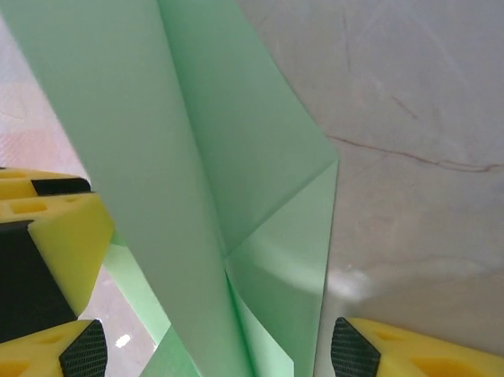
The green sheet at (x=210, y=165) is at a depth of 11.7cm.
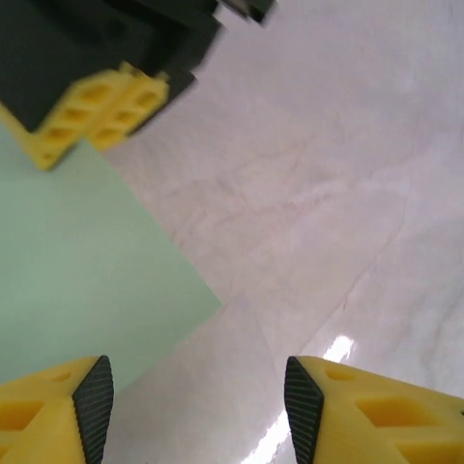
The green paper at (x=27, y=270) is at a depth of 16.2cm.
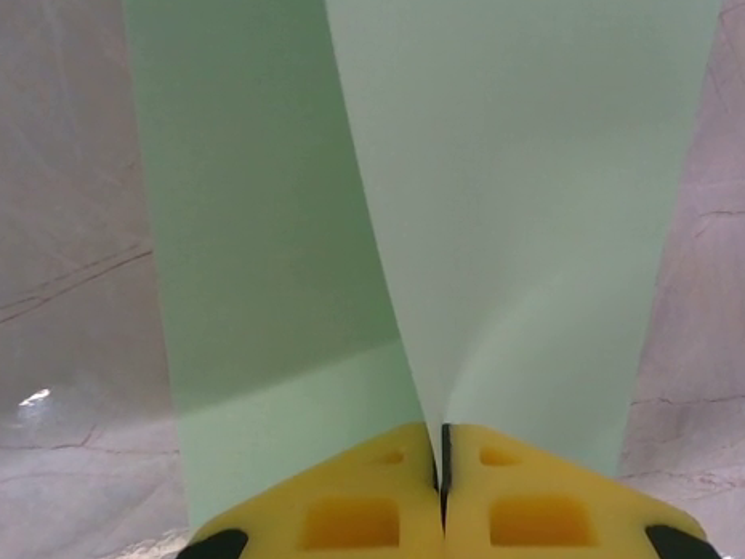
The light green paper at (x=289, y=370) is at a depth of 10.4cm.
